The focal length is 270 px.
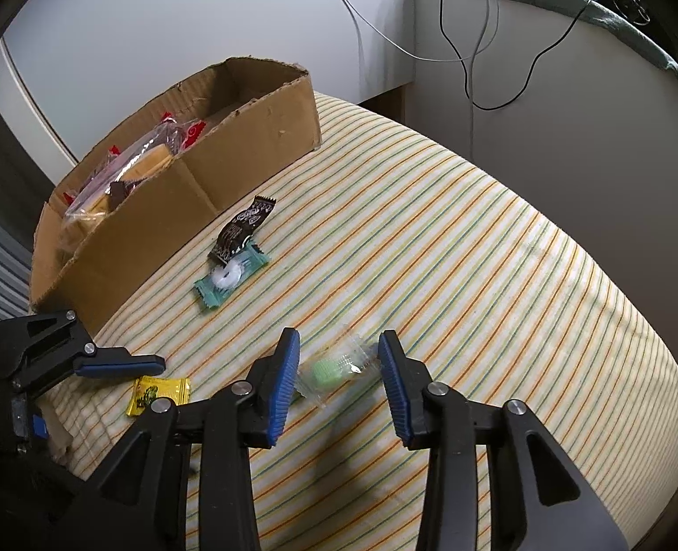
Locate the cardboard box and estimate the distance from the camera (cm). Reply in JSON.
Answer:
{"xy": [180, 196], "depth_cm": 13.8}

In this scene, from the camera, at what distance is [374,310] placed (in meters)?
0.134

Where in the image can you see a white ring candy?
[230, 272]

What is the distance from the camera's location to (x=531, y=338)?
0.376 ft

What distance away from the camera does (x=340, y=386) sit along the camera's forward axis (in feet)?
0.394

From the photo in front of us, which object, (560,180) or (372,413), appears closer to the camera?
(372,413)

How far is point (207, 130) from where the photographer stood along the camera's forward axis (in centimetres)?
22.9

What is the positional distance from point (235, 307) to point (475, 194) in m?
0.164

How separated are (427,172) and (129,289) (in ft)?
0.732

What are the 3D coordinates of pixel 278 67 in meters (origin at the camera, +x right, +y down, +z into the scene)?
(-0.048, -0.165, 0.166)

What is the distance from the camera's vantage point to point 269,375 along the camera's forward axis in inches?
3.41

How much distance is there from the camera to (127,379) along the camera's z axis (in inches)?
4.94

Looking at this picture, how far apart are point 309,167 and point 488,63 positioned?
421mm

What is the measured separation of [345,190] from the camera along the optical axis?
17.1 centimetres

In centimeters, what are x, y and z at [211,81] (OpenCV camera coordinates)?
(-14.0, -21.2, 21.9)

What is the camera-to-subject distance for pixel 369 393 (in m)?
0.117

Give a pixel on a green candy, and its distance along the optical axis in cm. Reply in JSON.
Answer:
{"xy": [334, 371], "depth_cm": 12.2}

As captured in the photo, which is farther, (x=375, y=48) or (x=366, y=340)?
(x=375, y=48)

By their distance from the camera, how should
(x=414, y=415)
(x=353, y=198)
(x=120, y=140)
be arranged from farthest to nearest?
(x=120, y=140) → (x=353, y=198) → (x=414, y=415)

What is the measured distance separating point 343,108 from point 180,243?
0.183 meters

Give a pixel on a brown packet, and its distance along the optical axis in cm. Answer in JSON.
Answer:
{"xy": [242, 228], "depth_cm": 15.3}
